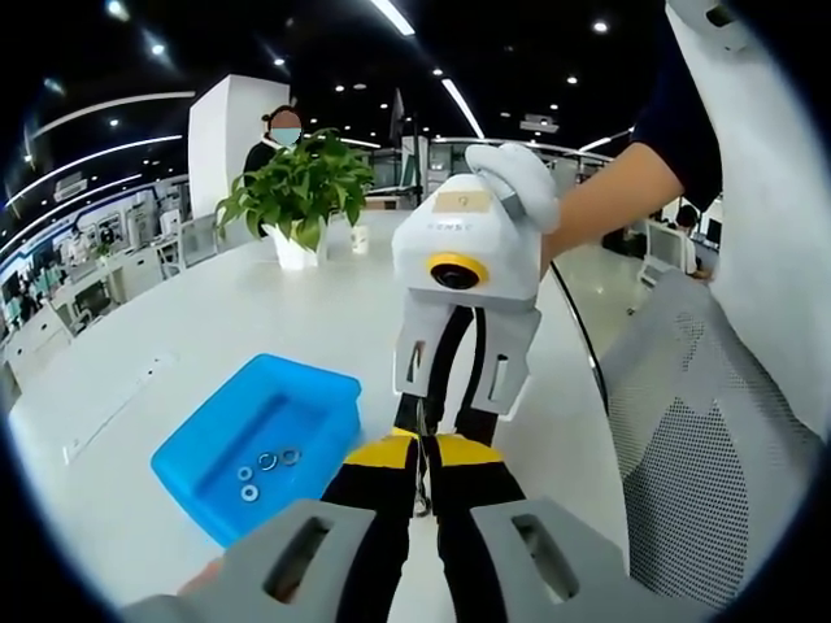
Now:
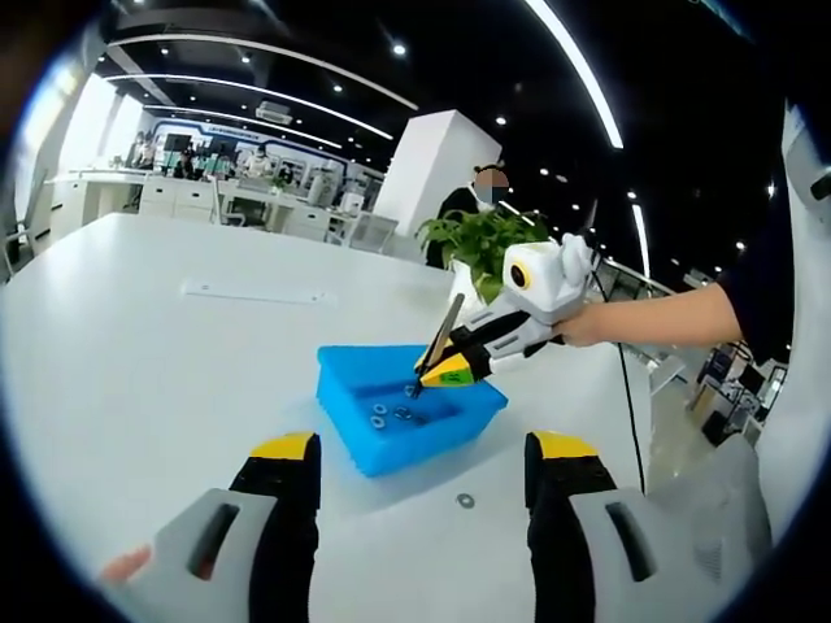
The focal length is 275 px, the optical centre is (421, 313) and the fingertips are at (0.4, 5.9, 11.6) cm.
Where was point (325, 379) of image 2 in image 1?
[176, 486]
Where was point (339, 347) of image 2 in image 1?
[176, 433]
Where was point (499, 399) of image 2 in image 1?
[351, 384]
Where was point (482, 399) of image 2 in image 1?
[337, 393]
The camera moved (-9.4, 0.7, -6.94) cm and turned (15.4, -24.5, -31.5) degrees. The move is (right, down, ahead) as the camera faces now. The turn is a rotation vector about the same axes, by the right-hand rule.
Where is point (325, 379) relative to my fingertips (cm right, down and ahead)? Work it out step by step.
In image 1: (176, 486)
Lens distortion: too large to triangulate
Estimated depth ≈ 22.5 cm
Right of the camera ≈ -8.4 cm
Down from the camera ≈ 5.8 cm
Offset = (right, down, depth) − fingertips = (-8.4, 5.8, 22.5) − (0.4, 5.9, 11.6) = (-8.8, -0.1, 10.9) cm
Between the fingers? no
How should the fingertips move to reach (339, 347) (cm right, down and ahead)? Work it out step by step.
In image 1: (176, 433)
Lens distortion: too large to triangulate
Estimated depth ≈ 25.6 cm
Right of the camera ≈ -7.9 cm
Down from the camera ≈ 3.3 cm
Offset = (right, down, depth) − fingertips = (-7.9, 3.3, 25.6) − (0.4, 5.9, 11.6) = (-8.3, -2.6, 14.0) cm
Between the fingers? no
